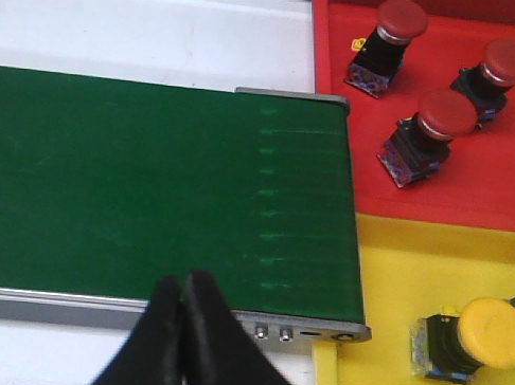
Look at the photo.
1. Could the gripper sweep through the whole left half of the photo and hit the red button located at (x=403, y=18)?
no
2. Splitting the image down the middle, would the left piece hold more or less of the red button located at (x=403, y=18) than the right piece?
less
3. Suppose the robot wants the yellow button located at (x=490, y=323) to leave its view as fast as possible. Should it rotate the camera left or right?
left
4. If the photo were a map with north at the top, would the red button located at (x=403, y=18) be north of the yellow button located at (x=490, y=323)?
yes
